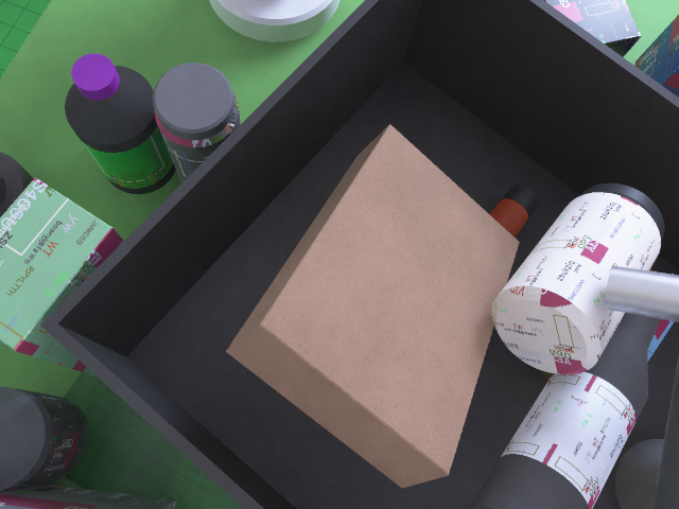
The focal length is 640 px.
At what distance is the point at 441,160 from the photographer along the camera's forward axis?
0.61m

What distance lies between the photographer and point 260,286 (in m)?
0.57

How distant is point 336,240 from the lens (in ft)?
1.27

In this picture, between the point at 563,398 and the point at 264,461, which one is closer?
the point at 563,398

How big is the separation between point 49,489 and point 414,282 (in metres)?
0.32

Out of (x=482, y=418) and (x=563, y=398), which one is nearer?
(x=563, y=398)

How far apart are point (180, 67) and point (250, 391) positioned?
26.7cm

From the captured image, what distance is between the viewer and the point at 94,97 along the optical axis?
1.494ft

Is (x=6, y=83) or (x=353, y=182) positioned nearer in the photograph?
(x=353, y=182)

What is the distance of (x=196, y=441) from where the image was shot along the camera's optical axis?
0.40 metres

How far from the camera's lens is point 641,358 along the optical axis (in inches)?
17.24

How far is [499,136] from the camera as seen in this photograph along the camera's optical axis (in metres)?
0.63

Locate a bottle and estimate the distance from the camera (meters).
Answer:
(118, 124), 0.478 meters

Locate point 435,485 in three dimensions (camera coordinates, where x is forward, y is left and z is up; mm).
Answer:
(532, -80, -192)

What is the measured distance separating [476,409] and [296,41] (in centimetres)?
39.4

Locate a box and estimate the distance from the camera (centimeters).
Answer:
(385, 312), 38.3 centimeters

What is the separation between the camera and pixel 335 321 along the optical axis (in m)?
0.36

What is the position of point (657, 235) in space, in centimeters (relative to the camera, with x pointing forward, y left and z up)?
(44.3, -22.0, 1.3)

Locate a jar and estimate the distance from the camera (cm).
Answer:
(574, 279), 39.2 cm

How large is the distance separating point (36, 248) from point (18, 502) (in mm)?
160
